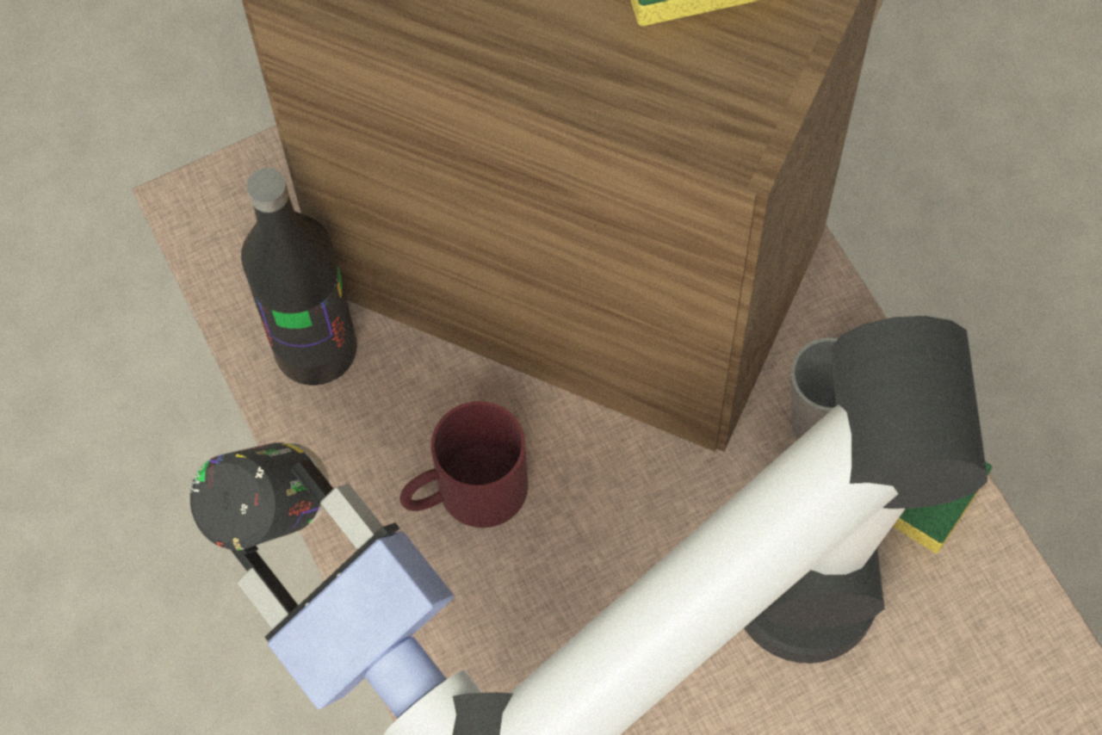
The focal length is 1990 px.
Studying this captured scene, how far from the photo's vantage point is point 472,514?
1699 millimetres

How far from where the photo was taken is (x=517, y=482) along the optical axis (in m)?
1.68

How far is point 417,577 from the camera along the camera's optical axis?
4.529ft

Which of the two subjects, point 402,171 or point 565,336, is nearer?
point 402,171

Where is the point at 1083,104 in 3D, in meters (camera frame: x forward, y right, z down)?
(2.809, 0.753, -0.372)

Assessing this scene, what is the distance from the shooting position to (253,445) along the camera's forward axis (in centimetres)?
262.0

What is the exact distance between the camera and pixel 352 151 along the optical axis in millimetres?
1540

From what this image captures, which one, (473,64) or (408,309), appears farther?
(408,309)

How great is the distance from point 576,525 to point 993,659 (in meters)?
0.37

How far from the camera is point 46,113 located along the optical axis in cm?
283.3

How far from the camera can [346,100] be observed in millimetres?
1467

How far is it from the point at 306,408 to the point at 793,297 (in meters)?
0.45

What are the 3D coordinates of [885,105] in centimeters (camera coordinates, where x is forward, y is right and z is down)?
(281.4, 47.4, -37.1)

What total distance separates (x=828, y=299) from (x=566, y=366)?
26.1cm

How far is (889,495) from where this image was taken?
132.3cm

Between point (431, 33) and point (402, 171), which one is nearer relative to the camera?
point (431, 33)

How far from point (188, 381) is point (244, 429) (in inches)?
4.11
